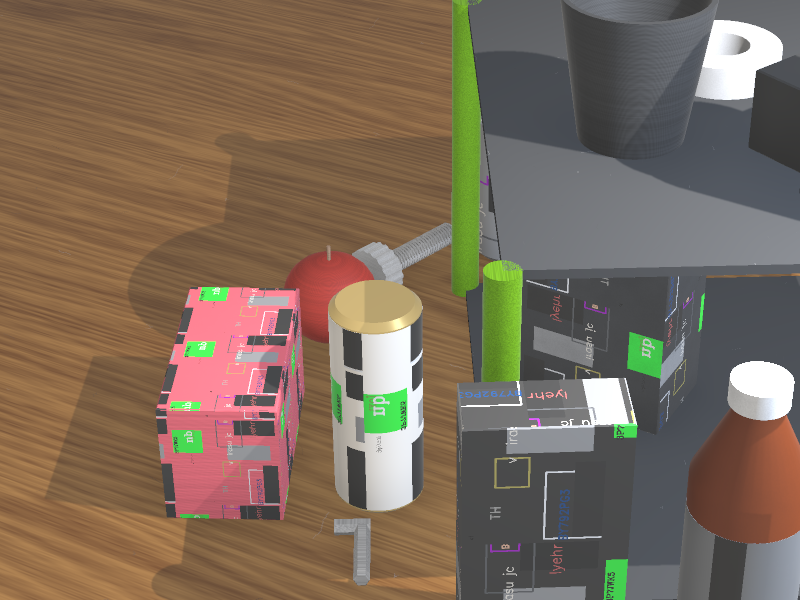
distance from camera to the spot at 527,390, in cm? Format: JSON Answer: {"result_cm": 85.8}
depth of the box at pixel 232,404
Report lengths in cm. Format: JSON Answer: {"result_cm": 102.1}
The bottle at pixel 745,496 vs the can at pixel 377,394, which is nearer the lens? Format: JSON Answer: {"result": "bottle"}
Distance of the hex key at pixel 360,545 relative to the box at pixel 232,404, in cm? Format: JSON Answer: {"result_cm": 10.8}
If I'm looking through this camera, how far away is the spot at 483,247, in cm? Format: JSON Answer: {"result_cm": 129.5}
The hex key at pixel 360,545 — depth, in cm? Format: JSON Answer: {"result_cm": 102.6}
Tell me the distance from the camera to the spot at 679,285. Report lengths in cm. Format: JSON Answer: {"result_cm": 107.4}
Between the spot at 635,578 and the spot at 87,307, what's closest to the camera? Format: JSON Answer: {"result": "spot at 635,578"}
